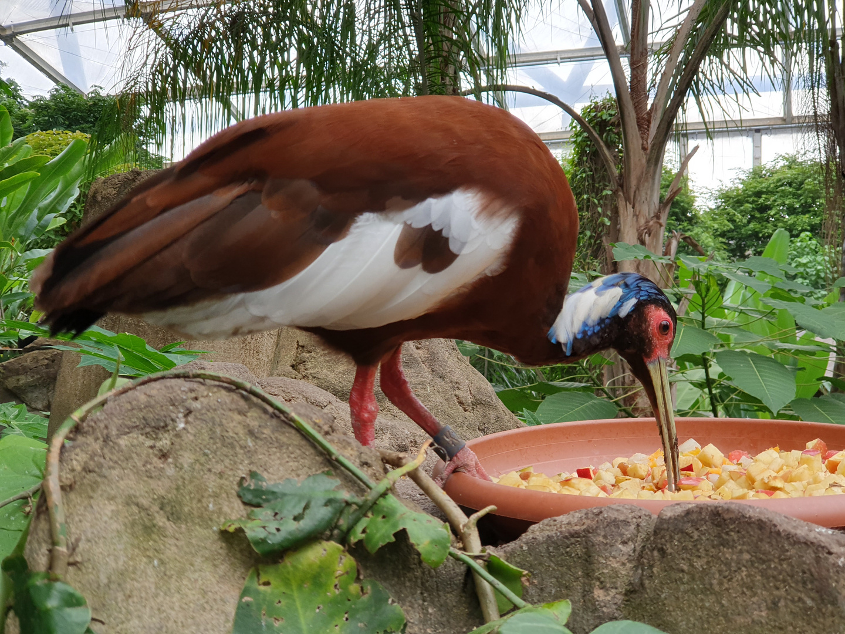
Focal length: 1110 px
how much farther the bird at 365,253 is than point 133,406 (inches) = 8
sensor-to-point 390,233 distance (inches) = 30
z offset point 375,300 from point 179,522 (inches) = 10
